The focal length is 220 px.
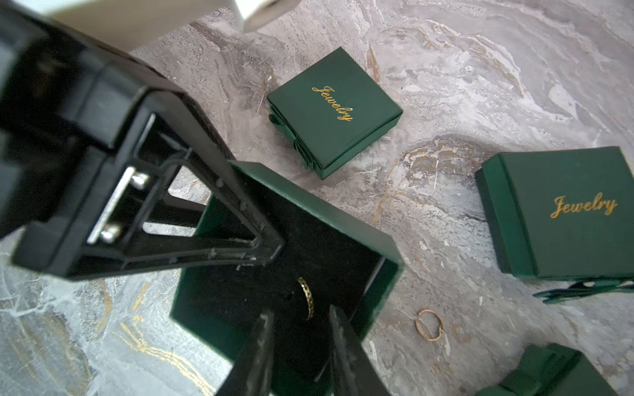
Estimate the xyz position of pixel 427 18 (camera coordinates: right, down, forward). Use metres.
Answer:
(0.145, -0.194, 0.260)

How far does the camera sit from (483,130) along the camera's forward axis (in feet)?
0.71

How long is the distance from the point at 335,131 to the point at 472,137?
141 millimetres

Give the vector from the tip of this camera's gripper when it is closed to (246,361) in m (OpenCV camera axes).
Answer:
(-0.018, -0.003, -0.027)

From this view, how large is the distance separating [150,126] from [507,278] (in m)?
0.25

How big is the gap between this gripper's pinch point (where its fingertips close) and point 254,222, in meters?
0.05

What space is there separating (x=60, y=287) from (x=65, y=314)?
2.3 centimetres

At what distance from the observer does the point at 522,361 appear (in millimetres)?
161

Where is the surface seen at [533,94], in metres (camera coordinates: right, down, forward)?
(0.233, -0.095, 0.224)

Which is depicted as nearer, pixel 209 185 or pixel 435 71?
pixel 209 185

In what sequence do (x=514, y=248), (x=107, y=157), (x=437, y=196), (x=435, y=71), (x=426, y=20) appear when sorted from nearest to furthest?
(x=107, y=157) → (x=514, y=248) → (x=437, y=196) → (x=435, y=71) → (x=426, y=20)

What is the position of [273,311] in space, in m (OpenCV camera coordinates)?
(-0.018, 0.062, 0.128)

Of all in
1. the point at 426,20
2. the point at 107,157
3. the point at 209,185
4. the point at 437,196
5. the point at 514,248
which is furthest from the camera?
the point at 426,20

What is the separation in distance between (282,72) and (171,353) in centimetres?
27.1

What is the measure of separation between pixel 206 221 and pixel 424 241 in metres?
0.17

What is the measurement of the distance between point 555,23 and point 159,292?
1.581 ft

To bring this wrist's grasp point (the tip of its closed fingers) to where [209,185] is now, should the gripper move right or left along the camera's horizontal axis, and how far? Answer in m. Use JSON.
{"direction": "left", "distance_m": 0.037}

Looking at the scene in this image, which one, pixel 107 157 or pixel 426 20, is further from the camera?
pixel 426 20

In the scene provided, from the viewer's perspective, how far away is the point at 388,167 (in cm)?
21.1

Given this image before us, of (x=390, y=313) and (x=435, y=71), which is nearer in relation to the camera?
(x=390, y=313)

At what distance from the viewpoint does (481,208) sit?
195 mm

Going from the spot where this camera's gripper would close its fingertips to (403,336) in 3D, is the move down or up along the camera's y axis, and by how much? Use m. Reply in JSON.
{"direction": "down", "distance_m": 0.051}

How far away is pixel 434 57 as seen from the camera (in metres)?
0.24

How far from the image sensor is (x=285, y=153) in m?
0.22

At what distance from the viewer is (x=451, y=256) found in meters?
0.18

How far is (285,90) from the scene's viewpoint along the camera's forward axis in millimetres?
199

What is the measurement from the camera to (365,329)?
9.6 centimetres
